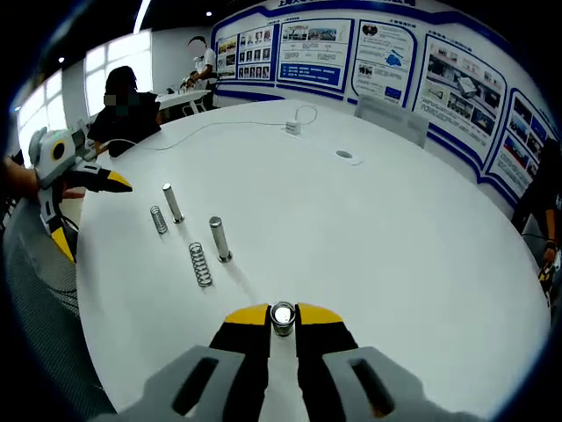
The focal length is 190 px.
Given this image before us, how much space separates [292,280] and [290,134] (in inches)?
16.75

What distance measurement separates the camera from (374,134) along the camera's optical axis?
624 millimetres

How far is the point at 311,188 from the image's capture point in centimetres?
30.3

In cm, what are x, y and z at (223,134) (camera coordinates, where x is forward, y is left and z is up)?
(46.9, 17.3, 23.6)

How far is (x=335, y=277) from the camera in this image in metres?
0.190

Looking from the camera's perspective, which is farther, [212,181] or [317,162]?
[317,162]

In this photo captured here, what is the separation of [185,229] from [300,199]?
17.3cm

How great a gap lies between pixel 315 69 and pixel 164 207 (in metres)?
2.538

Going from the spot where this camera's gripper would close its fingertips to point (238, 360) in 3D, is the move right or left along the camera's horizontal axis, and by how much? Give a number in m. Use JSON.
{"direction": "left", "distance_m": 0.020}

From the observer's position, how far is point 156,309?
0.458 feet

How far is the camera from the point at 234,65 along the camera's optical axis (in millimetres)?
2693

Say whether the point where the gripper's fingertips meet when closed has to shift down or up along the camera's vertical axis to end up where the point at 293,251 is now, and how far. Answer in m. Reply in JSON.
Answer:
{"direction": "up", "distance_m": 0.023}

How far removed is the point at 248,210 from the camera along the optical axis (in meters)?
0.254

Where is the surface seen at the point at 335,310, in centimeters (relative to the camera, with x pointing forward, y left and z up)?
(16.2, -5.0, -9.2)

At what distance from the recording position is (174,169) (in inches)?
12.84

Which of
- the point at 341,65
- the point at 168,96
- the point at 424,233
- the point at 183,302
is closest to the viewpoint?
the point at 183,302

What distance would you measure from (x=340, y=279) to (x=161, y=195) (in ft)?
0.987

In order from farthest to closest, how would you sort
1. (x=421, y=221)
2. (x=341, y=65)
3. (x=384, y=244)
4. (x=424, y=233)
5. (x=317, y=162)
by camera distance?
(x=341, y=65)
(x=317, y=162)
(x=421, y=221)
(x=424, y=233)
(x=384, y=244)

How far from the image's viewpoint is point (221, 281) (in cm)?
17.6

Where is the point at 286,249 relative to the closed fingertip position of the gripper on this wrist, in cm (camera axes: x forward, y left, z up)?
(8.7, 0.1, 2.6)

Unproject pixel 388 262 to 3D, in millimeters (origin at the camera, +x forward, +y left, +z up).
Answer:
(207, -134, -57)

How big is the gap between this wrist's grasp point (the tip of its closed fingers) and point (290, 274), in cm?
6.4

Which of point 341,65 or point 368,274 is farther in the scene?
point 341,65

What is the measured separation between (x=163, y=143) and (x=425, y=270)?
0.672 meters

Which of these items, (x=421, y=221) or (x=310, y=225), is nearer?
(x=310, y=225)

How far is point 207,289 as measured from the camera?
0.167 m

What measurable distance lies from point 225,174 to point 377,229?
0.886 feet
